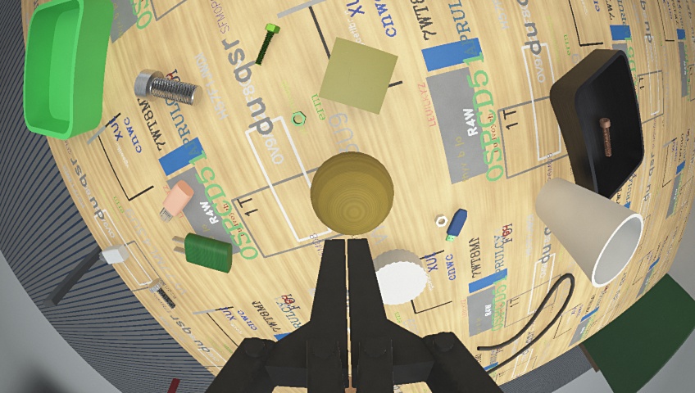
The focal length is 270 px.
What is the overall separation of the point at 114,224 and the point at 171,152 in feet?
0.436

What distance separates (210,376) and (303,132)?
2.455 m

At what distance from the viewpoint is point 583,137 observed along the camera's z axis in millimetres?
164

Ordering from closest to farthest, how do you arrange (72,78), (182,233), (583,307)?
1. (72,78)
2. (182,233)
3. (583,307)

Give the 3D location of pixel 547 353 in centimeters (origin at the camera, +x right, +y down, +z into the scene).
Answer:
(38.6, 30.2, 36.2)

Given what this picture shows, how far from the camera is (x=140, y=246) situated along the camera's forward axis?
235 millimetres

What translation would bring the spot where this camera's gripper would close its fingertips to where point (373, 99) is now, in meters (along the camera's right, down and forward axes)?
(0.015, -0.076, 0.054)

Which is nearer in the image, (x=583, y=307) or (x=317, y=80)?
(x=317, y=80)

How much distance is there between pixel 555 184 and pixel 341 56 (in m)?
0.220

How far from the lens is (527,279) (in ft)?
0.878

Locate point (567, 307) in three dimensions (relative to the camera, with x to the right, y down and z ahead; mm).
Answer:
(349, 176, 304)

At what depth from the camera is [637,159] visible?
17.7 centimetres

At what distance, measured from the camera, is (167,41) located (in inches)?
6.18

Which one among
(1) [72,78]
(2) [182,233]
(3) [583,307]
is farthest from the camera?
(3) [583,307]

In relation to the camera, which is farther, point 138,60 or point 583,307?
point 583,307

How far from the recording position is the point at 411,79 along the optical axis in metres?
0.179

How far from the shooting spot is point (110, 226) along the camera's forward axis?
8.81 inches

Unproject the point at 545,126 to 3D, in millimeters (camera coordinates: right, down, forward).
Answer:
(179, -63, 193)

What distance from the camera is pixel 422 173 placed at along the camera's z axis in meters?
0.209

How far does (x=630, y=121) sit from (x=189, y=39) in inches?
16.73

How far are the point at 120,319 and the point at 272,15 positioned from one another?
247.2 centimetres

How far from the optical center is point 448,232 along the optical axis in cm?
22.8

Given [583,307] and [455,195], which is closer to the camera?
[455,195]

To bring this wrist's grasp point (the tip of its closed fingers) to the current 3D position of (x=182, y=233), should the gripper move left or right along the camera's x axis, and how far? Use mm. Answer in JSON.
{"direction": "left", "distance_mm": 159}

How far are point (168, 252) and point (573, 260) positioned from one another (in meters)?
0.483

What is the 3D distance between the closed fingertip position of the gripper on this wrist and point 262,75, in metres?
0.146

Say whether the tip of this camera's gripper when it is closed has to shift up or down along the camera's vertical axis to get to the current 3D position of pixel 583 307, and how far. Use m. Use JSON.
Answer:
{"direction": "down", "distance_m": 0.173}
